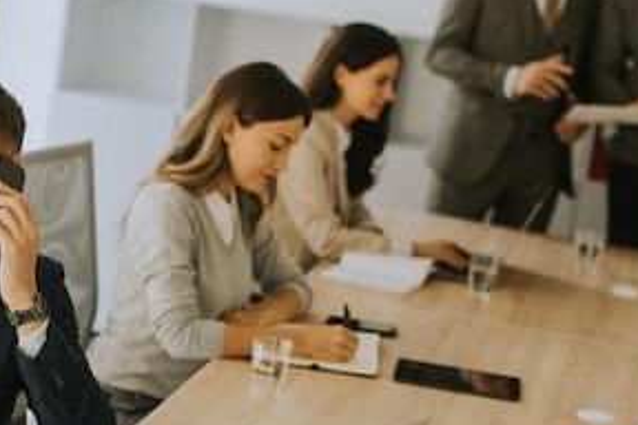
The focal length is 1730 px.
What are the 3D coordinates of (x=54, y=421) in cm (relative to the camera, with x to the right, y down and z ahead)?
(-42, 33, 272)

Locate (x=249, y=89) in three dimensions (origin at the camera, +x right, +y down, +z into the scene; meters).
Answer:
(-0.15, -0.27, 3.81)

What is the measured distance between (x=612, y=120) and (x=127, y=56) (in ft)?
7.99

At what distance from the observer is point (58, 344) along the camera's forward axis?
110 inches

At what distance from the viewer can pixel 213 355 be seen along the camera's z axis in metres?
3.66

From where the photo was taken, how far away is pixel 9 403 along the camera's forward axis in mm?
2838

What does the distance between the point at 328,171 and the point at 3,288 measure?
237 cm

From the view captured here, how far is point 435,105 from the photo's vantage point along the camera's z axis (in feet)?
24.0

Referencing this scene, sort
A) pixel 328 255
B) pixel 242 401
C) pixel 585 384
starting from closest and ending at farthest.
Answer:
pixel 242 401 < pixel 585 384 < pixel 328 255

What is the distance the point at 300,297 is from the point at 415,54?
129 inches

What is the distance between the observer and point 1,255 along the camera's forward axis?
2.72 meters

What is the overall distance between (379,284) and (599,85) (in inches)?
70.9

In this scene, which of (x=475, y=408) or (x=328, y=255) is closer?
(x=475, y=408)

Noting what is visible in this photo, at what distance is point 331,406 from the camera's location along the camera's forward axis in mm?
3445

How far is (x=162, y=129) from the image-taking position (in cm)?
703

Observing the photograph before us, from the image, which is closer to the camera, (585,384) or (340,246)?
(585,384)

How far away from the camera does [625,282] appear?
5395 millimetres

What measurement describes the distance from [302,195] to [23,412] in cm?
150

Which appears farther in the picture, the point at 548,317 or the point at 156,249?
the point at 548,317

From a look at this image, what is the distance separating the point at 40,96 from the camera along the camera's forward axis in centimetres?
726

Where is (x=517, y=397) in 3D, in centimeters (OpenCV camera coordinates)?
(43, 40, 376)

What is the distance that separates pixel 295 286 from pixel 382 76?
3.02ft

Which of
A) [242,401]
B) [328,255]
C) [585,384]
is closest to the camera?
[242,401]
